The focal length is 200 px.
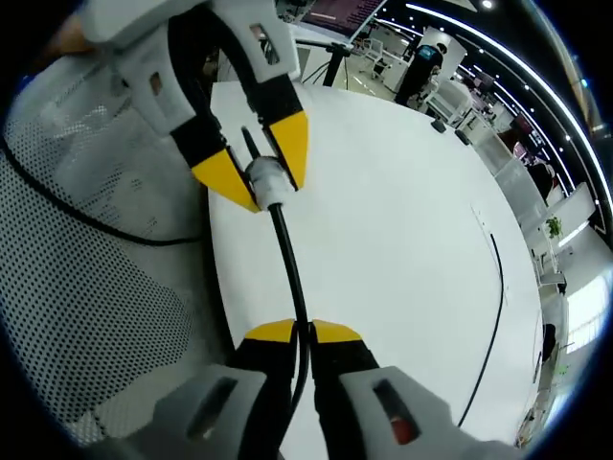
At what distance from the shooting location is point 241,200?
10.7 centimetres

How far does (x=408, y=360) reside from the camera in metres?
0.187

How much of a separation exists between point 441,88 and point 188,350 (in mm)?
3212

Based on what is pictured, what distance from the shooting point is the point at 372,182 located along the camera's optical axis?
305 mm

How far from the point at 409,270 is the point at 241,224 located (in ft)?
0.725

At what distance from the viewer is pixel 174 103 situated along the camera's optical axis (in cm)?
6.4

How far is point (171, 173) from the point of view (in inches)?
8.28

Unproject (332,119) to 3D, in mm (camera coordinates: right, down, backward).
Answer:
(54, -234, -370)

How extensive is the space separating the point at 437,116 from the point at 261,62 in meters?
3.265

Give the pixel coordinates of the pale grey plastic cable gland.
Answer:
(267, 181)

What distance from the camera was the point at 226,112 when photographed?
298 millimetres

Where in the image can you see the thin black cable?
[285,260]

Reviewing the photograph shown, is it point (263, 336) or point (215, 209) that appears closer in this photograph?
point (263, 336)

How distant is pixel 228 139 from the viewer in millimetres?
267

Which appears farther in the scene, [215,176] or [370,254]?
[370,254]

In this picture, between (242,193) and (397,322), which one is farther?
(397,322)

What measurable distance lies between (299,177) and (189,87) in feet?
0.263

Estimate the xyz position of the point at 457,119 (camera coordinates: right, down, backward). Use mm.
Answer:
(2071, -1560, -1873)

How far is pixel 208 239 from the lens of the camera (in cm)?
20.0
